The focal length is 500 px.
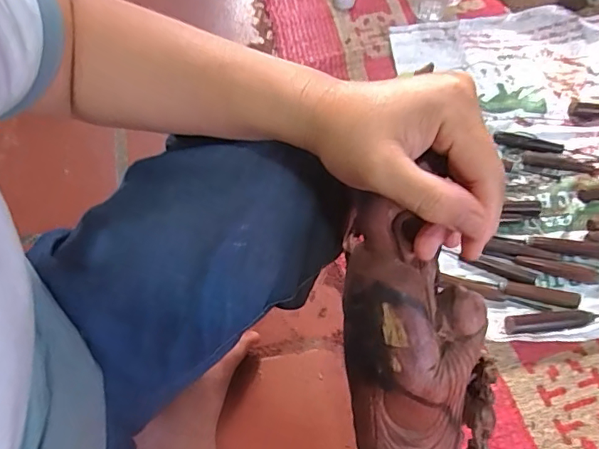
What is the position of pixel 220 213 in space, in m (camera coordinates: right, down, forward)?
(-0.055, -0.006, 0.349)

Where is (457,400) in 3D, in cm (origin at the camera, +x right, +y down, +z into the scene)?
(10.0, 11.3, 30.6)

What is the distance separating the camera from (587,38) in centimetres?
96.4

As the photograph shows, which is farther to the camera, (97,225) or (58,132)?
(58,132)

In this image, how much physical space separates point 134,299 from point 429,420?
0.227 meters

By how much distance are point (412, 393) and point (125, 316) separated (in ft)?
0.713

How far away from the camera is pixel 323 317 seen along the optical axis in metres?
0.673

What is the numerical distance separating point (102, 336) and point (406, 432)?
0.237 metres

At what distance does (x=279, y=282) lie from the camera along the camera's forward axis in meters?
0.366

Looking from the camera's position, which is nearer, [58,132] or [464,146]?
[464,146]

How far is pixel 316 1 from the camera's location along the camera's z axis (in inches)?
42.96

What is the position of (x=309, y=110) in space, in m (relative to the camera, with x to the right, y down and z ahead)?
(0.005, -0.059, 0.281)

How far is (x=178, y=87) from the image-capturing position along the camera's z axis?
0.319 meters

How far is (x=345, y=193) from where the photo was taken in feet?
1.136

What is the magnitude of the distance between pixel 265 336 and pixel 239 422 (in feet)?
0.393

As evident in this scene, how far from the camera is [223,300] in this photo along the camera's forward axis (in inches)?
14.47

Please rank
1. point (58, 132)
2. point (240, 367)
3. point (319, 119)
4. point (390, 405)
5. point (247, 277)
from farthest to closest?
point (58, 132), point (240, 367), point (247, 277), point (390, 405), point (319, 119)

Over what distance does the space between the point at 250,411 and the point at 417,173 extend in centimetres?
45.4

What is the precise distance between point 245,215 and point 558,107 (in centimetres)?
73.1

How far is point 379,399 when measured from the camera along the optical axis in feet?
1.012

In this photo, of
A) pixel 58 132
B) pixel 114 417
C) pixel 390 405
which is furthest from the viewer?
pixel 58 132

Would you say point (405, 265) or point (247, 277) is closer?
point (405, 265)

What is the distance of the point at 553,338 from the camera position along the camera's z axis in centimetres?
63.3
